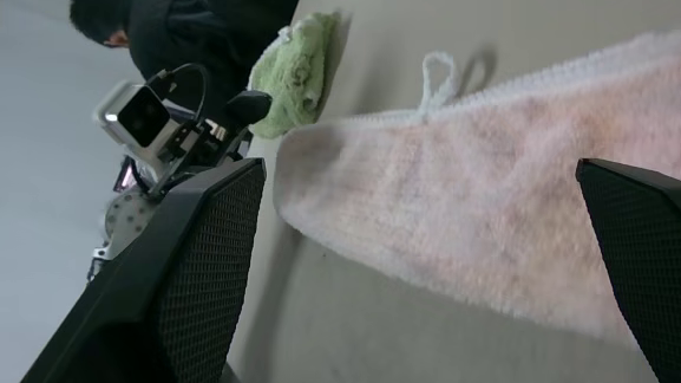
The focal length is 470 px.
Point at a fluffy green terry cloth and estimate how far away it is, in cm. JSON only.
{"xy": [289, 71], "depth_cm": 51.9}
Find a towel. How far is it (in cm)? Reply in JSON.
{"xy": [454, 198], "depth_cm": 24.8}
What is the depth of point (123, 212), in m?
0.41
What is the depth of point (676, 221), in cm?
7.1
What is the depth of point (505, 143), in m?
0.23
